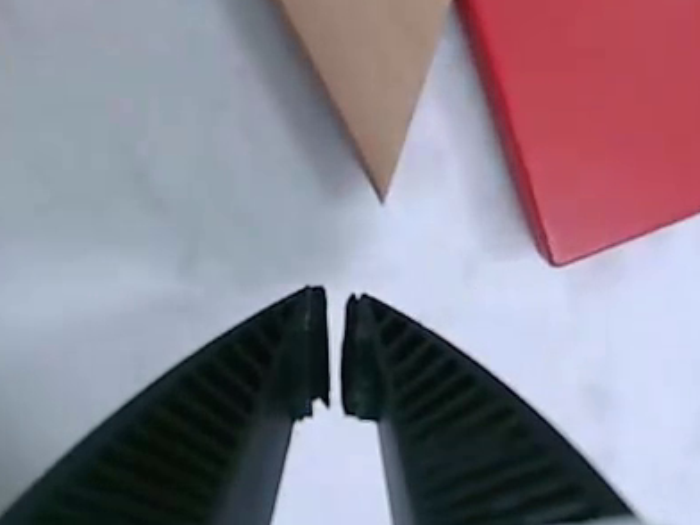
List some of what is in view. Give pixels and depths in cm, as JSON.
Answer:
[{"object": "tan triangle", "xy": [352, 36], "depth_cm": 11.3}, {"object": "red triangle", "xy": [634, 74], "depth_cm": 12.1}]

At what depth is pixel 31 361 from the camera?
0.442 ft

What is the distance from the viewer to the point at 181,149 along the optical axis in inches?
4.93

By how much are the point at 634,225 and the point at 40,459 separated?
0.349 ft

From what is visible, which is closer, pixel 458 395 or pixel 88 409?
pixel 458 395

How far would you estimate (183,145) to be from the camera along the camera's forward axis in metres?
0.125

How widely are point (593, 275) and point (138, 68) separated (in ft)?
0.276

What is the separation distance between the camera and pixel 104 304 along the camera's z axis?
0.133m

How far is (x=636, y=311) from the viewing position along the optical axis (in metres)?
0.147

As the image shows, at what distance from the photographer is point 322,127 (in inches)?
5.00

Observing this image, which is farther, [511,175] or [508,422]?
[511,175]

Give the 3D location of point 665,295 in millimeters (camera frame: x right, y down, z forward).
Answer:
(56, 6, 146)

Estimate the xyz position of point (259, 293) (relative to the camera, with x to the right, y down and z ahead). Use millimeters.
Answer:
(-15, 5, 136)

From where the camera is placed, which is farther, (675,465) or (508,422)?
(675,465)

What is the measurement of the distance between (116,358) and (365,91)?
0.061m

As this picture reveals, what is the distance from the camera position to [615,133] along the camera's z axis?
124mm

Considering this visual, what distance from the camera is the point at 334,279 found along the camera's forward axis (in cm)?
13.7
